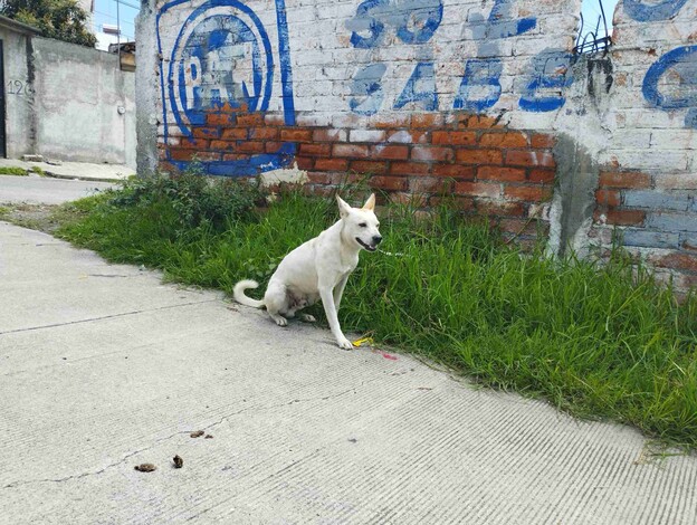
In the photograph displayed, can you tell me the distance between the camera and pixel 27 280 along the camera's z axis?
364 centimetres

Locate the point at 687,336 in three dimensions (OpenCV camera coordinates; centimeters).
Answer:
(182, 40, 291)

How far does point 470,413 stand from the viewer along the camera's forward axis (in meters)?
2.33

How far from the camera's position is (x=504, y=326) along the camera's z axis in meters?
3.06

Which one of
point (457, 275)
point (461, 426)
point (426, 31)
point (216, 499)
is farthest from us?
point (426, 31)

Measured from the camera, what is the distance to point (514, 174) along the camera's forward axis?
384cm

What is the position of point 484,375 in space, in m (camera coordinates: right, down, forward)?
(0.68, 0.56, 2.71)

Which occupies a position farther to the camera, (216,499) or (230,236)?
(230,236)

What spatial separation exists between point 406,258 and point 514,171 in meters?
1.07

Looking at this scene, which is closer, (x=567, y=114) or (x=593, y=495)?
(x=593, y=495)

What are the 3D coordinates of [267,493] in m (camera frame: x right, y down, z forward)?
(-0.24, 0.69, 1.63)

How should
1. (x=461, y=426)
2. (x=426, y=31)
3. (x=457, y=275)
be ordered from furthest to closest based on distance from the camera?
(x=426, y=31) → (x=457, y=275) → (x=461, y=426)

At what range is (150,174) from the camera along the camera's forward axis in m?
5.65

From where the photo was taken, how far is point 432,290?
318 cm

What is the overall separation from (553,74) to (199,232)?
287 cm

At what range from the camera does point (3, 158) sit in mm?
13305

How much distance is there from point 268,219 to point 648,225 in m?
2.69

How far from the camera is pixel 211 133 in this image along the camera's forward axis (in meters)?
5.19

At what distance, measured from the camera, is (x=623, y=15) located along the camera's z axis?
344cm

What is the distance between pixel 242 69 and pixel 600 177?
319cm

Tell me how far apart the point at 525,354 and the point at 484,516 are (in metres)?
1.25

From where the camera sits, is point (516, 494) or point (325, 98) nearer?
point (516, 494)

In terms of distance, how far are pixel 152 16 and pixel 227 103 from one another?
1.36 meters
